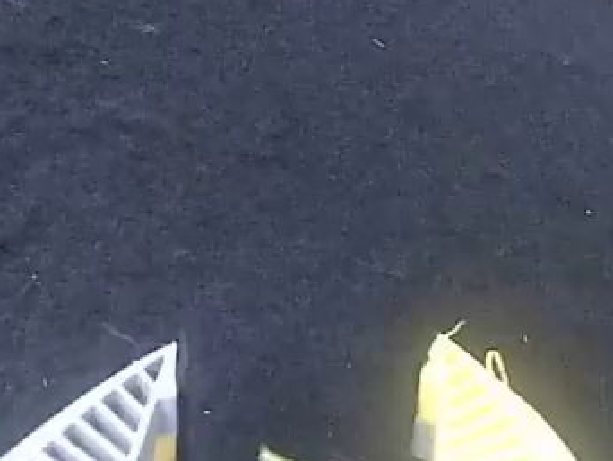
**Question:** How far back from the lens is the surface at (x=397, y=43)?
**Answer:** 24.0 cm.

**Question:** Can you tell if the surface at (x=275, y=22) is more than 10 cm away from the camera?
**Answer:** Yes.

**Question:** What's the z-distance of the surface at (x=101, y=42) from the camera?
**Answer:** 21.7 cm.

